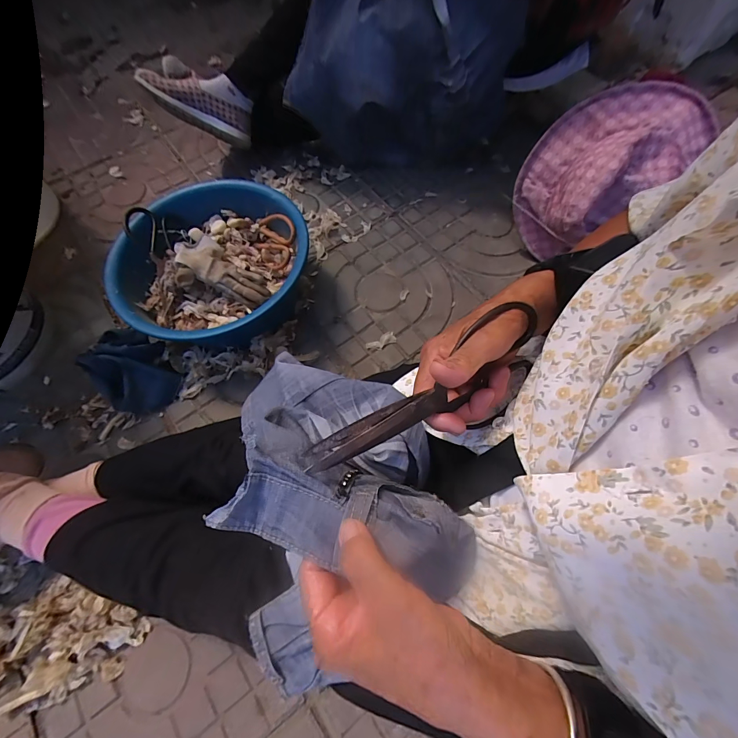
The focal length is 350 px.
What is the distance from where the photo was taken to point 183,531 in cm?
39.0

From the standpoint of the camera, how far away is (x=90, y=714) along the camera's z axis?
0.466 meters

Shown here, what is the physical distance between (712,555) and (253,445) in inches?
9.00

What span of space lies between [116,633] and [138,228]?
62.9 cm

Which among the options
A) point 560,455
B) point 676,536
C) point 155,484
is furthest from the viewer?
point 155,484

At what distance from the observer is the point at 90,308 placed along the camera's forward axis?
27.61 inches

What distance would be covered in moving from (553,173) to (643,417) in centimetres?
55.5

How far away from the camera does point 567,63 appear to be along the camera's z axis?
1.998 feet

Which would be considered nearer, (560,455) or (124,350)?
(560,455)

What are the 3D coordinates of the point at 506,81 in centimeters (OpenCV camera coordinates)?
(24.6, -51.5, 62.5)

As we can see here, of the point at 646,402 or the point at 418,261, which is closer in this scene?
the point at 646,402

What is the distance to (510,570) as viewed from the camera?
0.258 m

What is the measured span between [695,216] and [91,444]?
79.5 cm

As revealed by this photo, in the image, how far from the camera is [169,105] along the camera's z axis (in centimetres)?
69.5

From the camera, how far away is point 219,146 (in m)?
0.847

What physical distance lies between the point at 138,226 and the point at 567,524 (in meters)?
0.740

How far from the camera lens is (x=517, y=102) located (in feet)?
2.320

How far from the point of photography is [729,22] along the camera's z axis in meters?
0.788

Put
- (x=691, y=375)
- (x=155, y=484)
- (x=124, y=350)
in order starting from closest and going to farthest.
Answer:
(x=691, y=375) → (x=155, y=484) → (x=124, y=350)

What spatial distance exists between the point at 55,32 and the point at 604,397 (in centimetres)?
176.8

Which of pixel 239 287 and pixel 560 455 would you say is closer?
pixel 560 455

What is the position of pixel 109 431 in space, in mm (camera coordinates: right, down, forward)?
(-453, 110, 608)

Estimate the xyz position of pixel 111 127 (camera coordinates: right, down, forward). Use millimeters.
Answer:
(-670, -628, 906)
